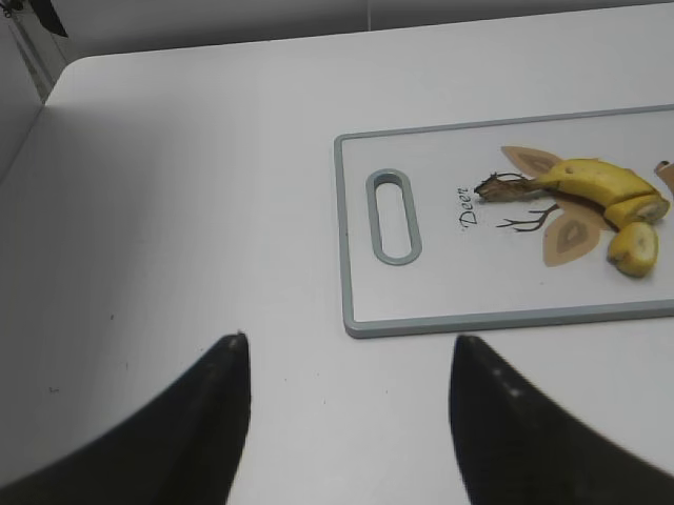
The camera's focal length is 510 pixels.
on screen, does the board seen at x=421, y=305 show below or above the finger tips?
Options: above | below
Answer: above
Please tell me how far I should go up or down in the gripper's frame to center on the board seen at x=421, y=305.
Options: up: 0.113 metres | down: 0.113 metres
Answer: down: 0.113 metres
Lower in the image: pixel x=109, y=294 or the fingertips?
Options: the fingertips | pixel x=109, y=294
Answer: the fingertips
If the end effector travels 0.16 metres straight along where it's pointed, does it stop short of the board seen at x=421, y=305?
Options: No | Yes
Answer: Yes
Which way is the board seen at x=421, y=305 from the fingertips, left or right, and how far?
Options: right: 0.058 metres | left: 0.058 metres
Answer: right: 0.058 metres
